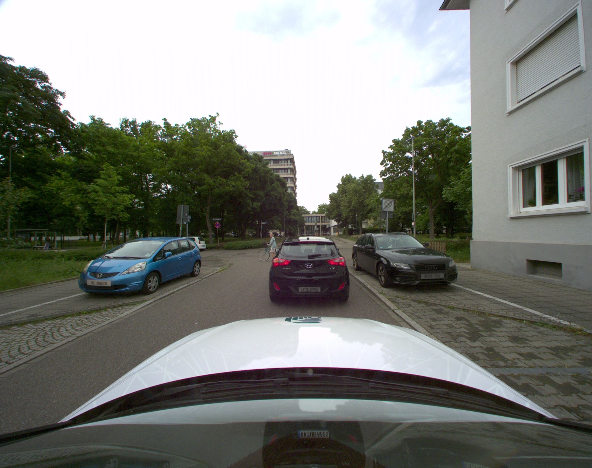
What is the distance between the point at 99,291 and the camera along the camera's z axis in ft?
18.0

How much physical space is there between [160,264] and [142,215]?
2369cm

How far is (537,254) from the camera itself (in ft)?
19.3

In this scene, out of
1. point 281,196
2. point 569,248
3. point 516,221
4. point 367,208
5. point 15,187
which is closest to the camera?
point 569,248

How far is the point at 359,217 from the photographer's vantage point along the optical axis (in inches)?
1634

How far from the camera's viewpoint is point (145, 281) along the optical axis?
5.87 meters

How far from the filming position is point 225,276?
28.2 feet

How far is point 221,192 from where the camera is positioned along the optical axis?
22899mm

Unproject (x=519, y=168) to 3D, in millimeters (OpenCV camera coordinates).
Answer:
(6460, -1851, 6514)

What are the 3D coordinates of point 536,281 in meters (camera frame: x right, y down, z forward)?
(6.09, 1.25, 5.71)

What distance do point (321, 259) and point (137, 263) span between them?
492 centimetres

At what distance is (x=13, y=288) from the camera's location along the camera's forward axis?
614cm

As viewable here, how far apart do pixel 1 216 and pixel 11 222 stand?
50 centimetres

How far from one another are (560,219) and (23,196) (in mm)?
15909

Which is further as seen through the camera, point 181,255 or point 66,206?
point 66,206

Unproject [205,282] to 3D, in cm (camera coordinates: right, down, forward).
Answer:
(-329, 169, 766)

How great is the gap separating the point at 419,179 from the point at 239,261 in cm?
2095

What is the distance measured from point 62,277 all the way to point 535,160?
49.4 ft

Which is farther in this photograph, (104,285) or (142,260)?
(142,260)

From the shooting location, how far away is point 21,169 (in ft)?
58.7

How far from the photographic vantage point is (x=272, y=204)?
96.1 ft

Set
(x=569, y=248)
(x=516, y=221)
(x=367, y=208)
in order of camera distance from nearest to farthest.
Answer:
(x=569, y=248) < (x=516, y=221) < (x=367, y=208)

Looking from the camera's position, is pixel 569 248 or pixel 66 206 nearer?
pixel 569 248
